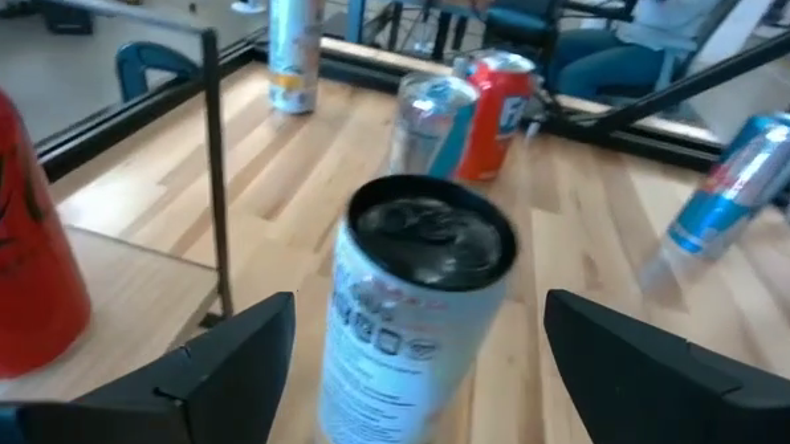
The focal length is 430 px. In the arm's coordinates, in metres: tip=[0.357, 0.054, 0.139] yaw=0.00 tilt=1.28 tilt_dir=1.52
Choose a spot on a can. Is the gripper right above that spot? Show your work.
Can: pixel (415, 328)
Spot straight below the gripper: (422, 319)
Error right in the image: about 0.000 m
Error up in the image: about 0.005 m, ignoring height (the point only appears below the landing spot because of the viewpoint)
Image right, in the arm's axes = (cos(yaw), sin(yaw)) = (cos(0.00), sin(0.00)) = (1.000, 0.000)
Image up, in the arm's axes = (-sin(yaw), cos(yaw)) = (0.000, 1.000)
Move = error right * image right + error up * image up = 0.000 * (1.000, 0.000) + 0.005 * (0.000, 1.000) = (0.000, 0.005) m
New position = tip + move = (0.357, 0.054) + (0.000, 0.005) = (0.357, 0.059) m
Distance to move = sqrt(0.000^2 + 0.005^2) = 0.005 m
Lined up (within 0.02 m)? 0.005 < 0.02, so yes
